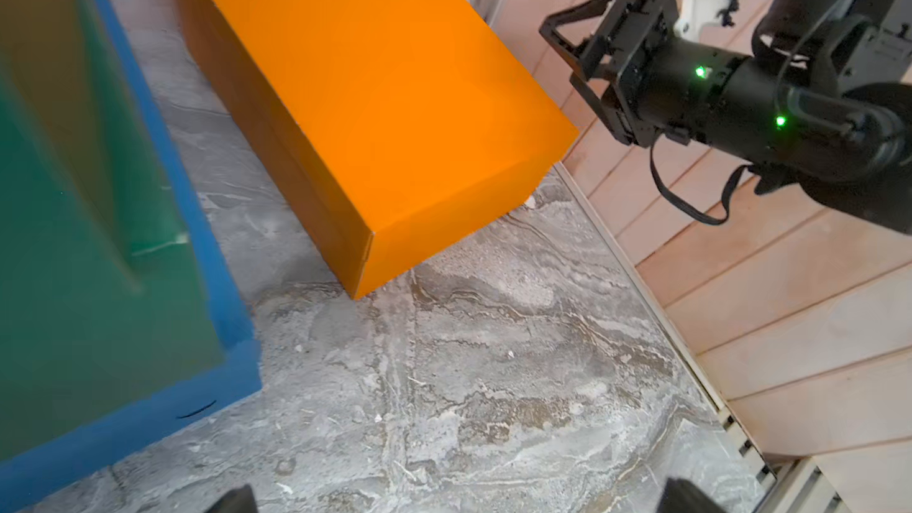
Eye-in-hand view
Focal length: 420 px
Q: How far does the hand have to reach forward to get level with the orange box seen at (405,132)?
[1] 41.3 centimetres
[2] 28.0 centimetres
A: 2
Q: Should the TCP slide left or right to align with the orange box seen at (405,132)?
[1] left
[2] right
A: 1
